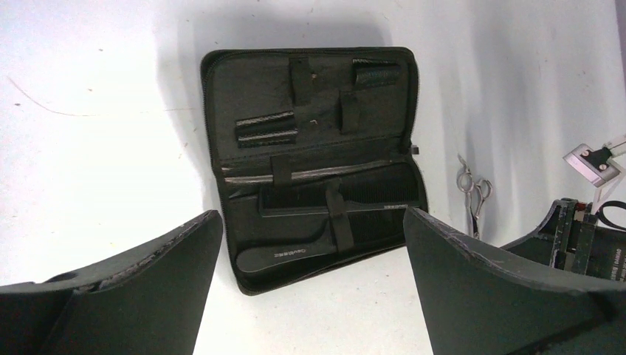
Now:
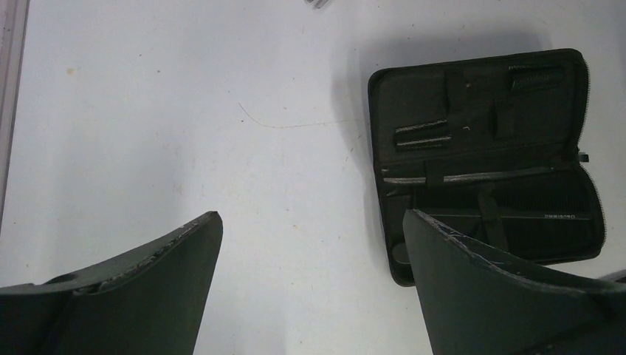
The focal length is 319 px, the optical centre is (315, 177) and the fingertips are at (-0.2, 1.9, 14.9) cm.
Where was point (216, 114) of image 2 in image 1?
out of view
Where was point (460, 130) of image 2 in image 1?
[307, 124]
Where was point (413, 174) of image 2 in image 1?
[258, 172]
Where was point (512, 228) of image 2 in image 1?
[357, 222]
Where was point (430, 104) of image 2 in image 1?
[274, 94]
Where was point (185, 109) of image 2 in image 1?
out of view
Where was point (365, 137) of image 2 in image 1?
[202, 130]
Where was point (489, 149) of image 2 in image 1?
[336, 143]
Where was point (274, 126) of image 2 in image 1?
[72, 113]
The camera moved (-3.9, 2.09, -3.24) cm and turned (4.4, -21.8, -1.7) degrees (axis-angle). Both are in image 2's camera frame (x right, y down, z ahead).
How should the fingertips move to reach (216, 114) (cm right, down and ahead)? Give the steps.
In image 1: out of view, so can't triangulate
Depth ≈ 33.1 cm
Right of the camera = (x - centre x) × depth / focal length = (216 - 315) × 33.1 / 319 = -10.3 cm
Down from the camera = (y - centre y) × depth / focal length = (114 - 177) × 33.1 / 319 = -6.5 cm
From the fingertips = (right, down, depth) - fingertips = (-10.3, -6.5, 33.1) - (-0.2, 1.9, 14.9) = (-10.1, -8.4, 18.2) cm
If I closed now, would that point be between the fingertips? no
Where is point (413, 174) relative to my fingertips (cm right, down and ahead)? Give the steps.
In image 1: (258, 172)
Lens distortion: small
With the camera's turn undone = (258, 172) rotated by (-4.4, 21.8, 1.7) degrees = (381, 197)
Parallax in x = 381 - 413 = -32 px
Pixels from centre = 381 - 315 = 66 px
Depth = (focal length × move right - pixels from centre × move ahead) / parallax = (319 × (-3.9) - 66 × (-3.24)) / (-32) = (-1244.1 - (-213.84)) / (-32) = -1030.26 / (-32) = 32.2 cm
Right of the camera = (x - centre x) × depth / focal length = (413 - 315) × 32.2 / 319 = 9.9 cm
Down from the camera = (y - centre y) × depth / focal length = (174 - 177) × 32.2 / 319 = -0.3 cm
From the fingertips = (right, down, depth) - fingertips = (9.9, -0.3, 32.2) - (-0.2, 1.9, 14.9) = (10.1, -2.2, 17.3) cm
If I closed now, would that point be between the fingertips? no
